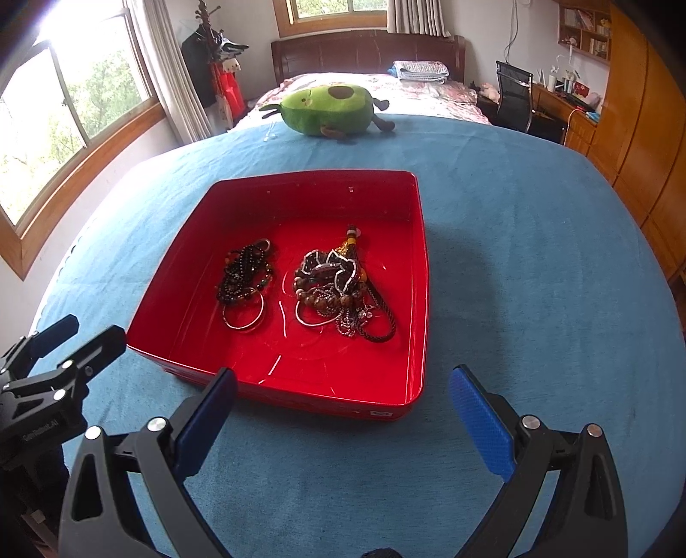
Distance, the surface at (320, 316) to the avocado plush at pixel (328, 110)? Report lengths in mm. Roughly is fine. They're about 385 millimetres apart.
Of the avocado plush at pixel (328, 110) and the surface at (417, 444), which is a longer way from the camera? My answer is the avocado plush at pixel (328, 110).
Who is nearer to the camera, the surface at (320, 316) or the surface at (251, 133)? The surface at (320, 316) is nearer the lens.
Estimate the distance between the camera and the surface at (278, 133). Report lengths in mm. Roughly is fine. 500 millimetres.
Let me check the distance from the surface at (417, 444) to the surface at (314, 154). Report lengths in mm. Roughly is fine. About 449 millimetres.
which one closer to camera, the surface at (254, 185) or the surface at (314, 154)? The surface at (254, 185) sits closer.
